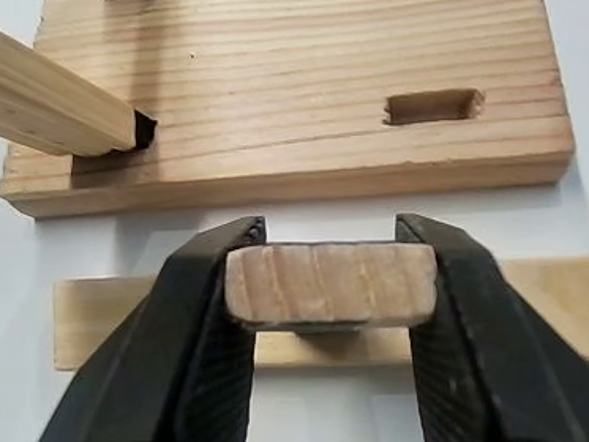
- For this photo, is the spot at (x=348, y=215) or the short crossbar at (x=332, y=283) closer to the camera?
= short crossbar at (x=332, y=283)
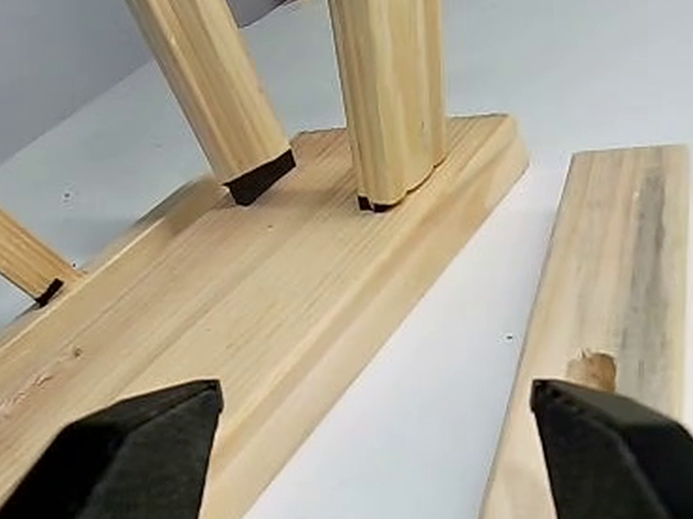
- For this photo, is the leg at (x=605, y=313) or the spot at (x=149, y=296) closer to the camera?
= leg at (x=605, y=313)
